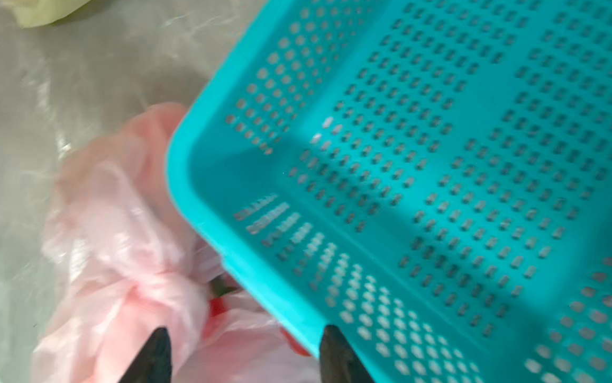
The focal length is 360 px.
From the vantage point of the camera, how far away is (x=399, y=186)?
0.925ft

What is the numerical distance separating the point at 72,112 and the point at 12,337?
0.206m

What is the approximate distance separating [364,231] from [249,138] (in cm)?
10.9

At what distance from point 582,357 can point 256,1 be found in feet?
1.088

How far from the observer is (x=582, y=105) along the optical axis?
27.5 centimetres

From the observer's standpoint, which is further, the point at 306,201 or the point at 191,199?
the point at 306,201

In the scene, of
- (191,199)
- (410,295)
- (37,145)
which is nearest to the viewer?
(191,199)

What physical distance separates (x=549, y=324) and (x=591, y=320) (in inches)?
0.84

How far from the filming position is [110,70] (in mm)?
320

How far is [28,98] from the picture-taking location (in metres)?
0.328

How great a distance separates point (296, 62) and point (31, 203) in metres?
0.295

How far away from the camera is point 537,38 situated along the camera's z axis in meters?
0.280

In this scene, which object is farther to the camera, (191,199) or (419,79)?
(419,79)

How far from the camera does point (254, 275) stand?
18.0cm

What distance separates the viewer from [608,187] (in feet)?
0.888

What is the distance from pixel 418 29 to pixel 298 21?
122mm

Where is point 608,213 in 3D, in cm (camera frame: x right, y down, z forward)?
(19.2, 1.0, 27.0)

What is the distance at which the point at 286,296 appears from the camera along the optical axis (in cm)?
17.7

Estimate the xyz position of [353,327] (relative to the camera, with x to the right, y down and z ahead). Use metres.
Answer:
(0.021, 0.060, 0.190)

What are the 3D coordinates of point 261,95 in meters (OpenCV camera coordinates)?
(-0.029, -0.058, 0.222)

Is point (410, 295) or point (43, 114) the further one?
point (43, 114)

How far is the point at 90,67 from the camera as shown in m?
0.322

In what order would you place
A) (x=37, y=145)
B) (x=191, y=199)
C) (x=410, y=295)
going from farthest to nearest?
(x=37, y=145) > (x=410, y=295) > (x=191, y=199)
